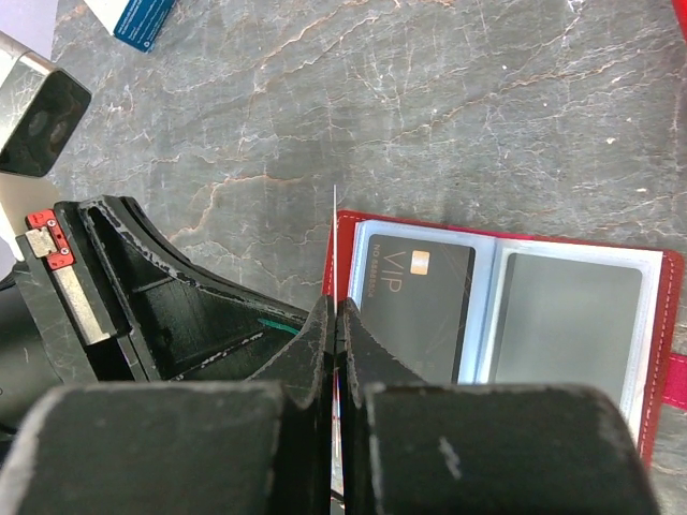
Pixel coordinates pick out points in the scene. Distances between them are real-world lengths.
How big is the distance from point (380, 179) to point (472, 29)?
92mm

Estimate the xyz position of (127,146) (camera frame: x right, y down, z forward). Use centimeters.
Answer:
(-18.9, -9.9, 36.7)

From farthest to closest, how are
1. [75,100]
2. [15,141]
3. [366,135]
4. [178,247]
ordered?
[178,247], [366,135], [75,100], [15,141]

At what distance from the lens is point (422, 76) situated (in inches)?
9.20

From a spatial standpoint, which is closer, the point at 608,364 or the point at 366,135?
the point at 608,364

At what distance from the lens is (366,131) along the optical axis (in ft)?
0.82

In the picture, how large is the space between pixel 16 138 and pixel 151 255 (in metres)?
0.06

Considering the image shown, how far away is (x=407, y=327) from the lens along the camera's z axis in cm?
20.5

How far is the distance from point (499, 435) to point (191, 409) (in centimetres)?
2.4

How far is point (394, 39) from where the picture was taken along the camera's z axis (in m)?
0.24

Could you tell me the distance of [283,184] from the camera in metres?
0.28

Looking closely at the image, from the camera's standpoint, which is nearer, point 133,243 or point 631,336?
point 133,243

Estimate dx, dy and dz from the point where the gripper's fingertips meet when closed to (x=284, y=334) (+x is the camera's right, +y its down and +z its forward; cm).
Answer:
(-2.4, 1.7, 4.4)

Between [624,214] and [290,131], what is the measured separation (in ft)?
0.64

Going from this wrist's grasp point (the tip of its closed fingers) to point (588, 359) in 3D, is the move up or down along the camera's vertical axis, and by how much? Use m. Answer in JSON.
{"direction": "down", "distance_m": 0.028}

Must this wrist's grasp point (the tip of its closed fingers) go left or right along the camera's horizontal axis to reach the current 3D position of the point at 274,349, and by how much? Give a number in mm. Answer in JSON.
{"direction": "left", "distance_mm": 29}

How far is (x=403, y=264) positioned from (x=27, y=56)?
167mm

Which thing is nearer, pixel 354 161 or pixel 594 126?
pixel 594 126

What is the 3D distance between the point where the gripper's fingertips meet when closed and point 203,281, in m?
0.06

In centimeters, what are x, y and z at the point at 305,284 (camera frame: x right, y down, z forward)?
(-2.3, 1.6, 26.9)

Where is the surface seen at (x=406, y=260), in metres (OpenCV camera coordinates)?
(0.031, 0.001, 0.204)

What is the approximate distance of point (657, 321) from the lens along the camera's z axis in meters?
0.17

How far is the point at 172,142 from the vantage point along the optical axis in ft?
1.11

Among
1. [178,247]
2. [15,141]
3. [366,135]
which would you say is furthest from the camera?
[178,247]

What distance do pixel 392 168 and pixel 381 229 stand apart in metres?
0.05

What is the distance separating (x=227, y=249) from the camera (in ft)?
1.00

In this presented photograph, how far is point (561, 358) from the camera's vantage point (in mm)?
193
